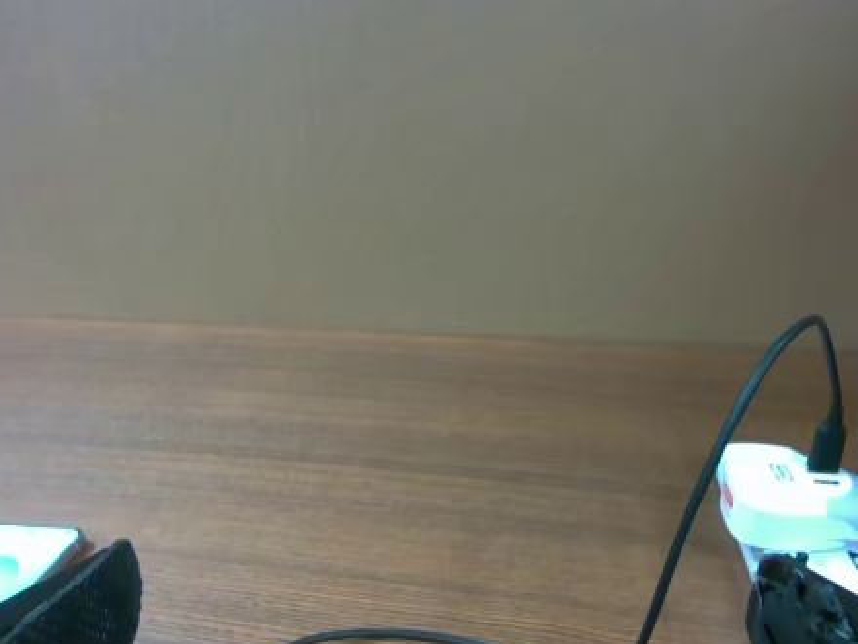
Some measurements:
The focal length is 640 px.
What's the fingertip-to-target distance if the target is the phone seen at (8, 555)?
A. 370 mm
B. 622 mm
A. 370 mm
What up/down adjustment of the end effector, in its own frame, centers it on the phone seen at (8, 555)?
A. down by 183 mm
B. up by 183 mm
A. down by 183 mm
